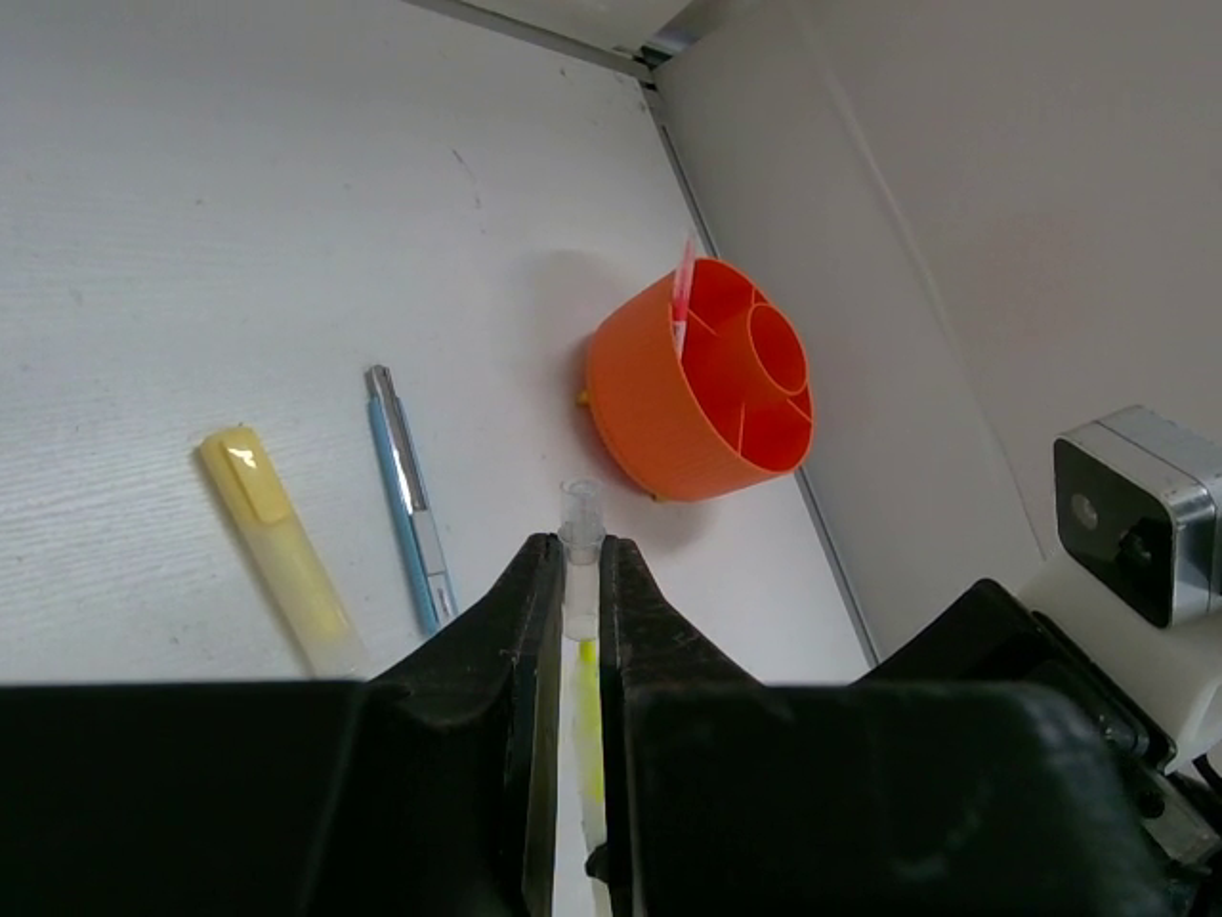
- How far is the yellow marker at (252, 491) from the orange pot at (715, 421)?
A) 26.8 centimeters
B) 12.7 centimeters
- A
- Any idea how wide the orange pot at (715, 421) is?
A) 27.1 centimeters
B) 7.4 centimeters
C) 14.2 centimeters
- C
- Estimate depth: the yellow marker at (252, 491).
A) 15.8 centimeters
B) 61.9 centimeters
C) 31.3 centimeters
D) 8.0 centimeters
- C
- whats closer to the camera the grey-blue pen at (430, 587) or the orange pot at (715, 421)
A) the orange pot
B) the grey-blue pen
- B
